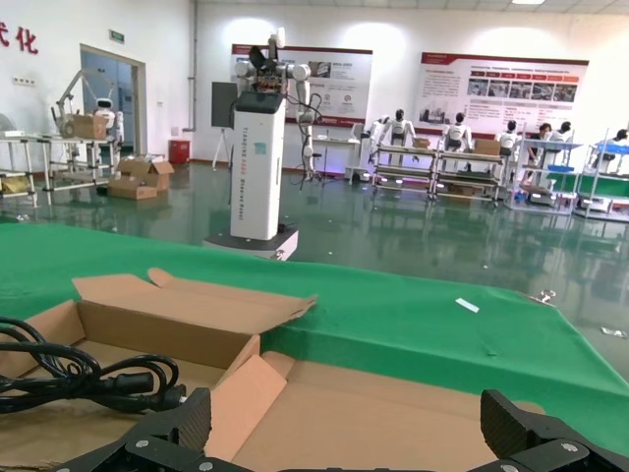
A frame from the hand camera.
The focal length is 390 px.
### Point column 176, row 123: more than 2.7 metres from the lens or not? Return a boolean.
true

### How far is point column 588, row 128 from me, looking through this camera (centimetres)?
about 566.6 centimetres

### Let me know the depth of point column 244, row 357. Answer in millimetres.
about 394 millimetres

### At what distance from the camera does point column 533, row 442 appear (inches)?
about 4.5 inches

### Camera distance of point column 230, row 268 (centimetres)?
about 77.2 centimetres

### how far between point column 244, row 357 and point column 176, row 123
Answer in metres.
about 7.063 metres

